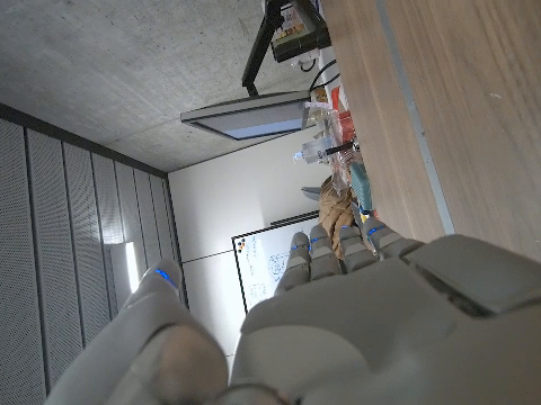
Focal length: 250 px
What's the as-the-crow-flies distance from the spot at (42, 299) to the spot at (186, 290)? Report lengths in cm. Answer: 124.7
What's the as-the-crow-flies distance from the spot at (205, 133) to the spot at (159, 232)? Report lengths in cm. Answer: 91.2
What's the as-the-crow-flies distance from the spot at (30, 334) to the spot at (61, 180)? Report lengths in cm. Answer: 78.7
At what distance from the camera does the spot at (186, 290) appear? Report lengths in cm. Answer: 243.1
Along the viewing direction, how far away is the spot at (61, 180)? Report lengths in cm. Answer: 152.6
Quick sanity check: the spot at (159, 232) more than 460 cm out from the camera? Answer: no
